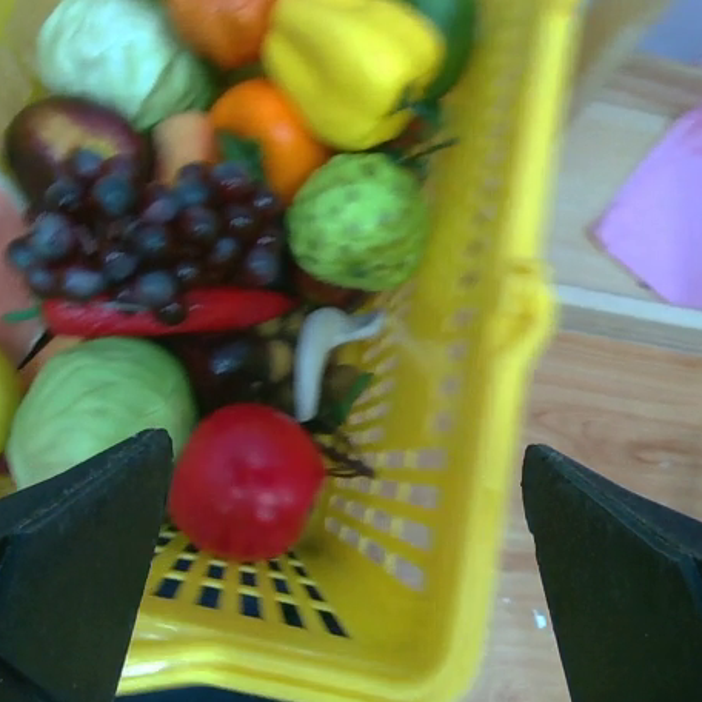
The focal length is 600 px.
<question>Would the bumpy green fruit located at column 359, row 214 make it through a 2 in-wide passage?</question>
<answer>no</answer>
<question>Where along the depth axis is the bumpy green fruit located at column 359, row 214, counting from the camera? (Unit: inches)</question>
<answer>Approximately 12.2 in.</answer>
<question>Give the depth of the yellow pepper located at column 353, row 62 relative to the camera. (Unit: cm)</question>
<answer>Roughly 29.7 cm from the viewpoint.</answer>
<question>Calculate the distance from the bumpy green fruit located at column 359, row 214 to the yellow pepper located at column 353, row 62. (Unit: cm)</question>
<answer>Looks like 7.4 cm.</answer>
